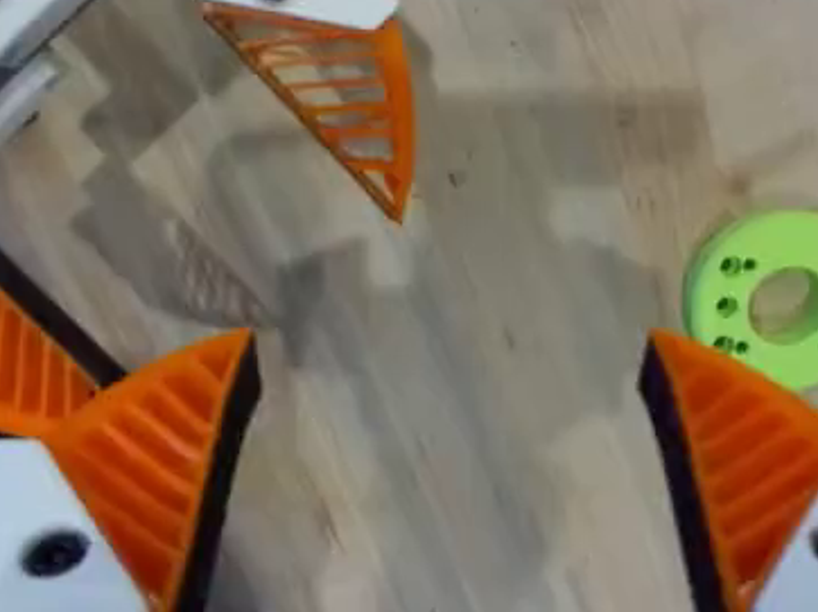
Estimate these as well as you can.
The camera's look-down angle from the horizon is 77 deg.
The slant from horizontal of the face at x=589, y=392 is 0 deg.
